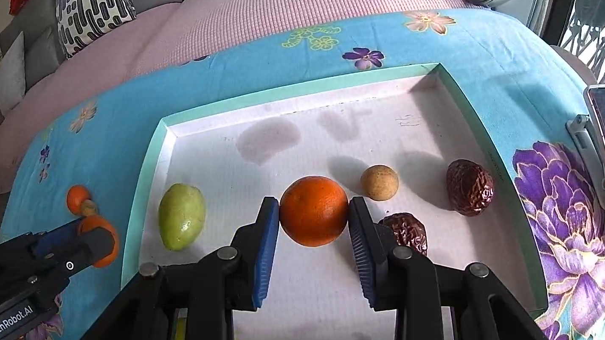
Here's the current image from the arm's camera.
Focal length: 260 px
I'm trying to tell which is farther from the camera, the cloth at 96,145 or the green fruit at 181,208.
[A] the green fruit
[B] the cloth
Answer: [B] the cloth
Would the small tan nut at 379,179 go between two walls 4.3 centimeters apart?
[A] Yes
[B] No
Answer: [A] Yes
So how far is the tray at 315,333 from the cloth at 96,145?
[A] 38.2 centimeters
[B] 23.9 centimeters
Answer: [A] 38.2 centimeters
